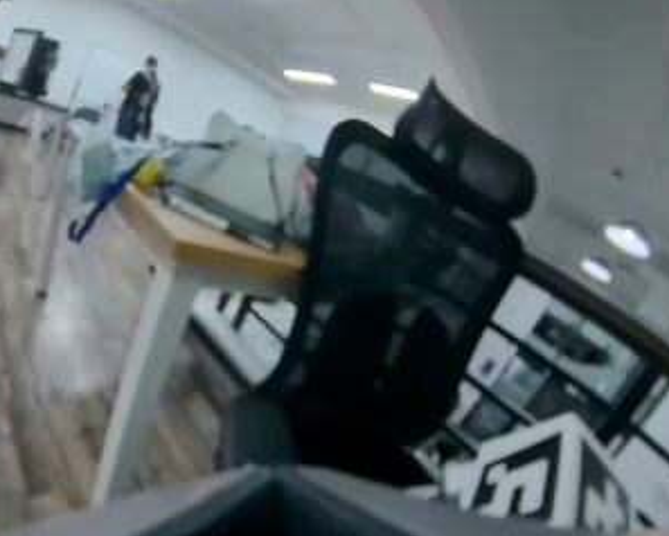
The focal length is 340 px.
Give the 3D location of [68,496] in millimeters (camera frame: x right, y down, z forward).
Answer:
(-628, 558, 550)

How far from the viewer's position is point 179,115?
4.734 metres

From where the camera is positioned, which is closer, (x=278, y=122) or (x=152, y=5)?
(x=152, y=5)

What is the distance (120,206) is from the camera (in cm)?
50.7

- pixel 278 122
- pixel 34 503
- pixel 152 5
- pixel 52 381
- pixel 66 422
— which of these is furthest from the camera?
pixel 278 122

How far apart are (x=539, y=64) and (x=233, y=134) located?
122.43 inches

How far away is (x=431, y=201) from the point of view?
0.622 meters

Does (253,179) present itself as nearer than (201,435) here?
Yes

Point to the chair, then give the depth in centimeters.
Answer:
[415, 287], 62.6 centimeters

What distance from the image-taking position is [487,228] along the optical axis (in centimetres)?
69.1

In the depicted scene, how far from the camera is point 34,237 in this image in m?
1.531

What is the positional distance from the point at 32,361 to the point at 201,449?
2.201 feet

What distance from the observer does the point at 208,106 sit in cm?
498.5

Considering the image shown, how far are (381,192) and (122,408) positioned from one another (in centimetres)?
56.5

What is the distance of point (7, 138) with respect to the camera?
3.173 metres

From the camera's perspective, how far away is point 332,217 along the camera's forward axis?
1.742ft

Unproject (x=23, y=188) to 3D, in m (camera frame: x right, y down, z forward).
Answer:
(-2.516, -0.746, 2.065)

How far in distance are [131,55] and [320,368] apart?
562.9 cm
